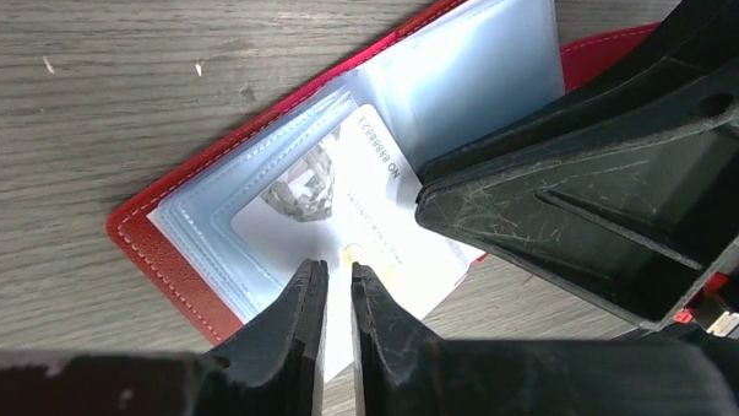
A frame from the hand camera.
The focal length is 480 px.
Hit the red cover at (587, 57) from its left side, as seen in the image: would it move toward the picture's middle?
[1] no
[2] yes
1
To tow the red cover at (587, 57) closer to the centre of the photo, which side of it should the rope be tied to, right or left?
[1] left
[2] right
1
